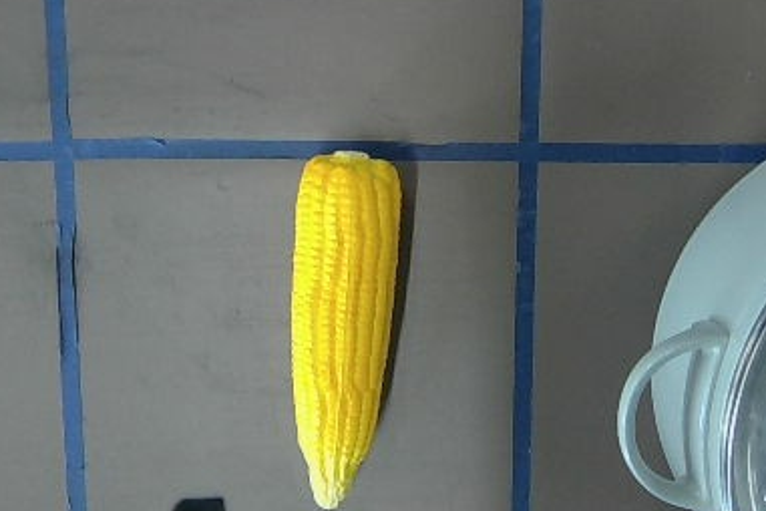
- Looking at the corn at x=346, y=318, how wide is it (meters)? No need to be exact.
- 0.05 meters
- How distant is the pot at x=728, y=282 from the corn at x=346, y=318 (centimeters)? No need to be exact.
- 17 centimeters
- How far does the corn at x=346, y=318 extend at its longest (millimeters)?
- 185 millimeters
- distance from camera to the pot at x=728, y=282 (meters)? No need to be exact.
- 0.39 meters
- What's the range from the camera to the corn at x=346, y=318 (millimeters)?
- 442 millimeters
